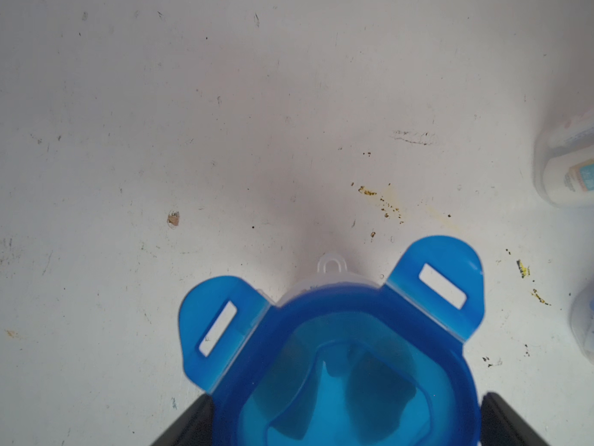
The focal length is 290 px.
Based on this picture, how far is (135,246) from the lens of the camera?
0.251 meters

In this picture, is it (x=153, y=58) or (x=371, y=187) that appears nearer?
(x=371, y=187)

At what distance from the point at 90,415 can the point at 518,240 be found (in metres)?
0.375

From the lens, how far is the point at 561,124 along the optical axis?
0.226 meters

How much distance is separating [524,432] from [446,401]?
1.16 inches

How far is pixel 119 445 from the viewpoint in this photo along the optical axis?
24.2cm

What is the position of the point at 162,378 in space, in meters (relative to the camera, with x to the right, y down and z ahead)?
(-0.107, 0.118, 0.242)

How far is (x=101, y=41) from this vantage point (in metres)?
0.265

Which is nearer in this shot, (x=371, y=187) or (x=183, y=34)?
(x=371, y=187)

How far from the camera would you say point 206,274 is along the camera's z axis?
9.62 inches

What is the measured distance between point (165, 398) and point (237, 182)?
0.173 meters

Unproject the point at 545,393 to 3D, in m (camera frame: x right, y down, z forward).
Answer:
(0.209, 0.134, 0.213)

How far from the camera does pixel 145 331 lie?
246 millimetres

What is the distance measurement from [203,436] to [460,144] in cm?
25.3

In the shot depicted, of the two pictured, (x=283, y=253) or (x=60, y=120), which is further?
(x=60, y=120)

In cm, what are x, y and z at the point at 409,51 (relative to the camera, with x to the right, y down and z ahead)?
(9.7, -13.5, 24.2)

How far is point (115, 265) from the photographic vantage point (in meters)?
0.251

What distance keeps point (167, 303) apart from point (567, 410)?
34.4cm

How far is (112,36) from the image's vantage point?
26.4 cm

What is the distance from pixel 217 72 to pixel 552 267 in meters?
0.319

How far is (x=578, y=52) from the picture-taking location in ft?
0.753
